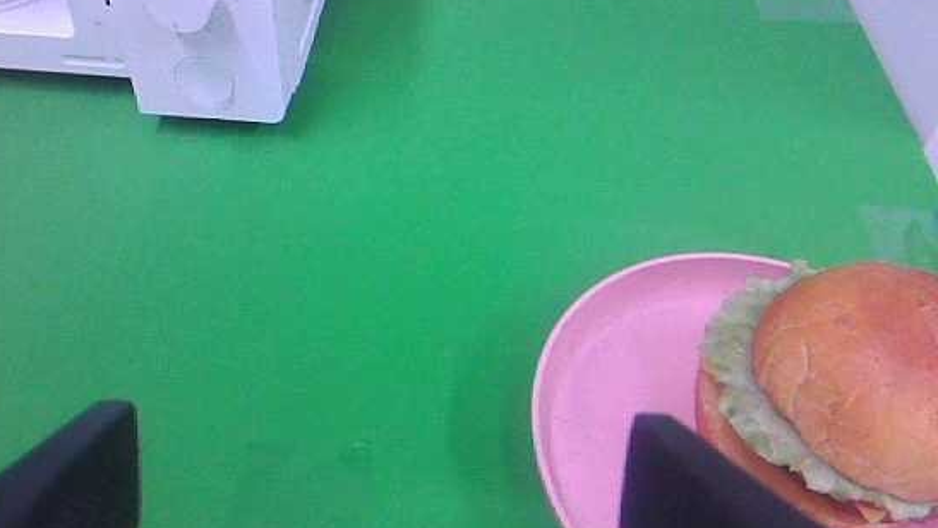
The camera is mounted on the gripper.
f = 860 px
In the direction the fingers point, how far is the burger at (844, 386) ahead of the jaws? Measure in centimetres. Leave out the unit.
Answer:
18.3
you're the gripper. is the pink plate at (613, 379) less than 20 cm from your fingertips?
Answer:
No.
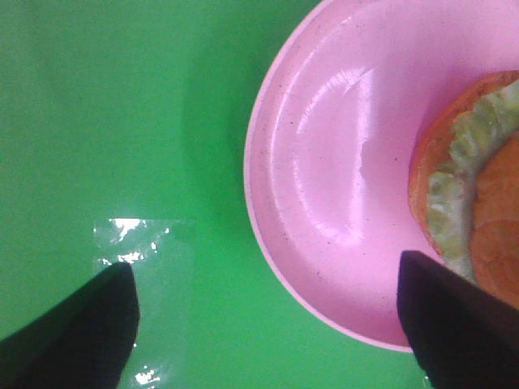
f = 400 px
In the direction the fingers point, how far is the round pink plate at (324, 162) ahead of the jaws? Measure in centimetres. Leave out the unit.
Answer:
10.9
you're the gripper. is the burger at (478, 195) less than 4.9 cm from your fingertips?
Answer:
No.
